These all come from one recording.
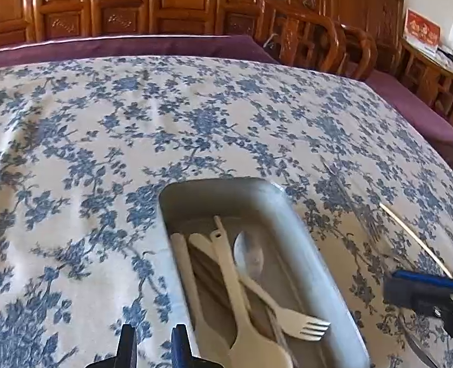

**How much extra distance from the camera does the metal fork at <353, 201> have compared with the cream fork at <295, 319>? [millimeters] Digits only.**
166

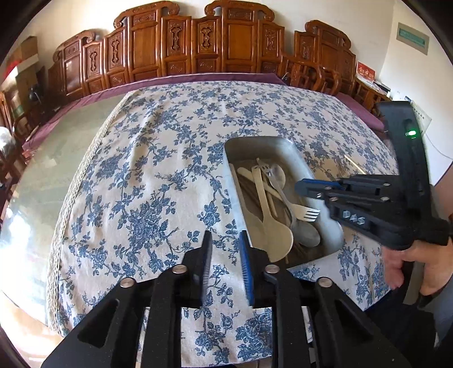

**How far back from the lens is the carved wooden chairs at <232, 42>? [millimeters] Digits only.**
920

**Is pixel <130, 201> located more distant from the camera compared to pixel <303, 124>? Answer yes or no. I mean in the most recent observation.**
no

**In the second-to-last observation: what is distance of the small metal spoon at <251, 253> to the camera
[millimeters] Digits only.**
301

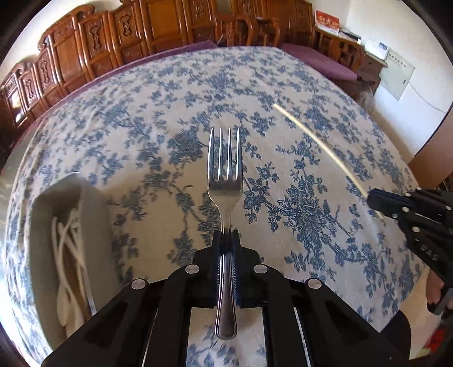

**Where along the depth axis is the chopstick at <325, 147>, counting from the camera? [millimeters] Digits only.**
226

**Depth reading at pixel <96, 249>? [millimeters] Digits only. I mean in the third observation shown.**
125

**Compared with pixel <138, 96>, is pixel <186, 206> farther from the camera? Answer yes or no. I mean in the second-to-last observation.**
no

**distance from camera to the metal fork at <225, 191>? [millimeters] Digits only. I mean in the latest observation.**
141

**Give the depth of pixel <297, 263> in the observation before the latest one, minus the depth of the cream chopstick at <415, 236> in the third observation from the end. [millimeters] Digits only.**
-198

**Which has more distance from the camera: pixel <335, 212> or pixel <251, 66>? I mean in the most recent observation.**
pixel <251, 66>

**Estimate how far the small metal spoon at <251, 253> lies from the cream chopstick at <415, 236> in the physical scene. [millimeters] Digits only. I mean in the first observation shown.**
264

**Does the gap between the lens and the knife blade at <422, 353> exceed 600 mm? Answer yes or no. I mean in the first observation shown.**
no

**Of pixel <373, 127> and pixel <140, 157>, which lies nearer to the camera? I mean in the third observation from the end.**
pixel <140, 157>

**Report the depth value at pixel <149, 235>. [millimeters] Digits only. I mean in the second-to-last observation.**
222

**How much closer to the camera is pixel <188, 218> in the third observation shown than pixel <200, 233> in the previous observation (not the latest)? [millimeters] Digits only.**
52

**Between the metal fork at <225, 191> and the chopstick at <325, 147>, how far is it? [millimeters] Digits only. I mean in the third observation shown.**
185

